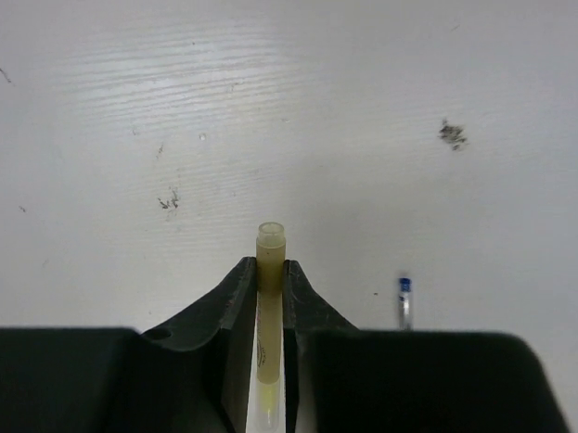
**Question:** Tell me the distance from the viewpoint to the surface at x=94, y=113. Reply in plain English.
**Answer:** 23.0 cm or so.

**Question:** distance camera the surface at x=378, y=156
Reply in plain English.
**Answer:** 24.3 cm or so.

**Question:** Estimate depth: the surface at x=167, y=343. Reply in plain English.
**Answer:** Roughly 6.4 cm from the viewpoint.

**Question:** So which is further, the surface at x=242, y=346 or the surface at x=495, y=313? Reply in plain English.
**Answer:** That would be the surface at x=495, y=313.

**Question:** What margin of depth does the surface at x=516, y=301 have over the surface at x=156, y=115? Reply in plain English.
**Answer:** The surface at x=516, y=301 is farther by 3.9 cm.

